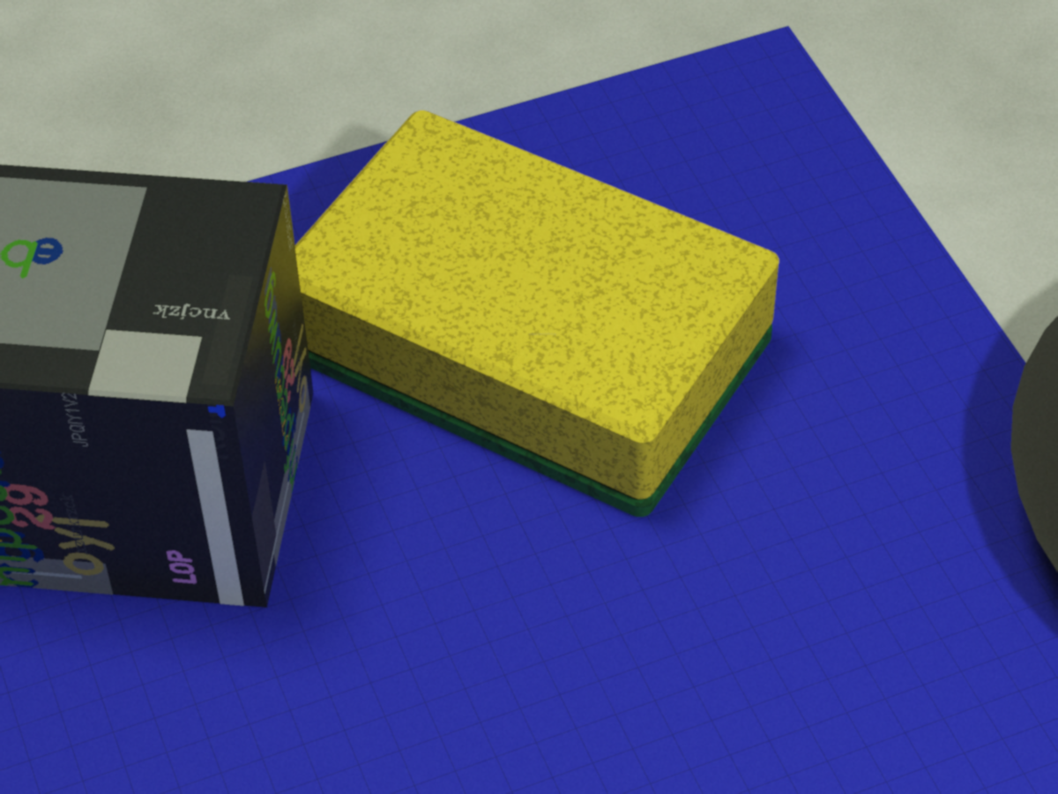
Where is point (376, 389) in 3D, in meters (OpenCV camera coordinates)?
(-0.037, -0.002, 0.583)

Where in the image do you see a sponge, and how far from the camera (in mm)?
(533,309), 564 mm

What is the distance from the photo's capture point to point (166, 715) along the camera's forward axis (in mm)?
530

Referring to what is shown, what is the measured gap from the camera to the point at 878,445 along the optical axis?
0.576 m

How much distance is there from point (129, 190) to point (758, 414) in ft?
0.525

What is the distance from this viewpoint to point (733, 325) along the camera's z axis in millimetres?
562

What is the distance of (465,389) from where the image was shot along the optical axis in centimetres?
56.3

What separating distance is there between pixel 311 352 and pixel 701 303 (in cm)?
9.7

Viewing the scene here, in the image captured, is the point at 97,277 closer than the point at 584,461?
Yes

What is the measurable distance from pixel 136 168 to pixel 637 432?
0.584 ft

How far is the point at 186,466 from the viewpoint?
510 mm

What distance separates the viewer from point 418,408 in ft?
1.900

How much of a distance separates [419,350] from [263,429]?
0.051 metres

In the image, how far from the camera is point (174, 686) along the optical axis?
53.5cm

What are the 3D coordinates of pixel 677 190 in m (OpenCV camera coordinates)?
(0.039, -0.054, 0.631)

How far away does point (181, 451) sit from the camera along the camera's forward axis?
0.506m

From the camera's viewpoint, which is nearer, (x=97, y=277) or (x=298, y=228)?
(x=97, y=277)

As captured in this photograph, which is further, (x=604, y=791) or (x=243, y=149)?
(x=243, y=149)
